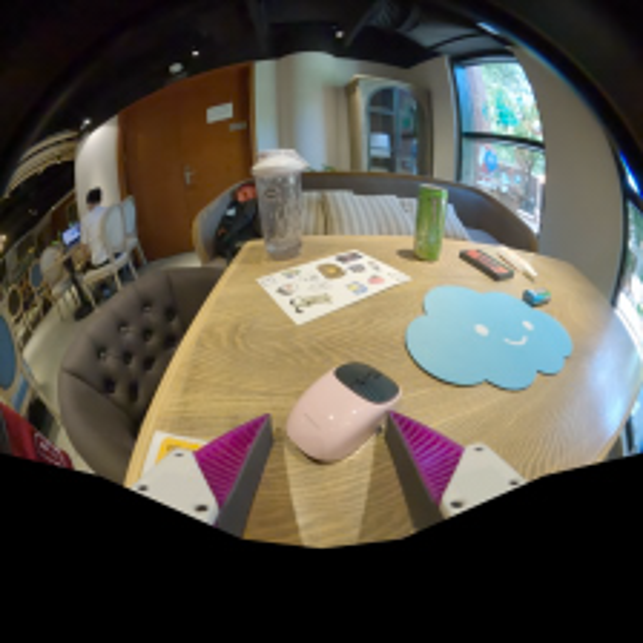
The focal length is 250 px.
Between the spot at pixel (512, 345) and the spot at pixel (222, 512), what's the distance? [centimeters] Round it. 35cm
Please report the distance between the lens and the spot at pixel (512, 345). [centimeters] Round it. 26cm
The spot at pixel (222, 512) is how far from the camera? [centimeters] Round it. 6cm
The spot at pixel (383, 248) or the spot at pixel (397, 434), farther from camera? the spot at pixel (383, 248)
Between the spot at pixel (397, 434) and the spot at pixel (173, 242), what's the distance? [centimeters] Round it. 347cm
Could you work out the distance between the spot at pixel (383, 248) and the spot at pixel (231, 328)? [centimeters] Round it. 36cm
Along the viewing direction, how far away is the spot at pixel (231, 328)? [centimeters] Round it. 31cm
